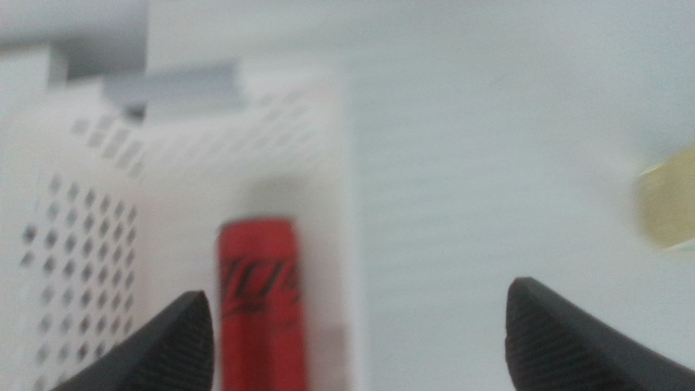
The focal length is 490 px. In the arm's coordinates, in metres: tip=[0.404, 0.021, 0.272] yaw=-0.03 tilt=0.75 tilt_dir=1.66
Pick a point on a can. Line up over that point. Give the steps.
Can: pixel (264, 360)
Going straight down, the gripper lands at: (400, 357)
Error right in the picture ≈ -0.077 m
Error up in the picture ≈ -0.001 m
Picture right, in the arm's axes = (cos(yaw), sin(yaw)) = (cos(-0.03), sin(-0.03)) = (1.000, -0.030)
Picture up, in the arm's axes = (-sin(yaw), cos(yaw)) = (0.030, 1.000)
Move = error right × picture right + error up × picture up = -0.077 × (1.000, -0.030) + (-0.001) × (0.030, 1.000) = (-0.077, 0.001) m
New position = tip + move = (0.404, 0.021) + (-0.077, 0.001) = (0.327, 0.022) m
Length of the move = √((-0.077)² + 0.001²) = 0.077 m
Already lined up (within 0.02 m)? 0.077 ≥ 0.02, so no
